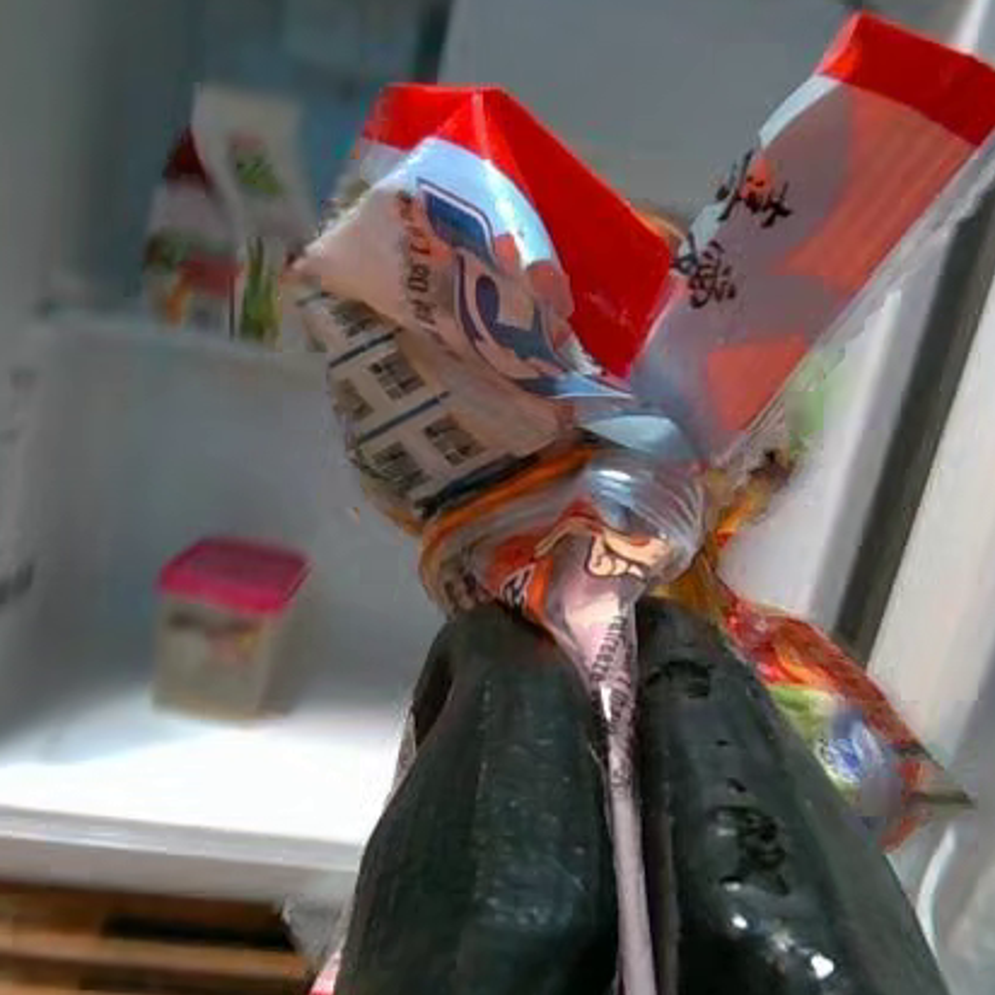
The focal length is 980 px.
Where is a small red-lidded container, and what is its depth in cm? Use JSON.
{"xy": [228, 592], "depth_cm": 45.3}
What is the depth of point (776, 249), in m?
0.092
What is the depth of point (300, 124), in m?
0.444
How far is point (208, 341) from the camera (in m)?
0.460
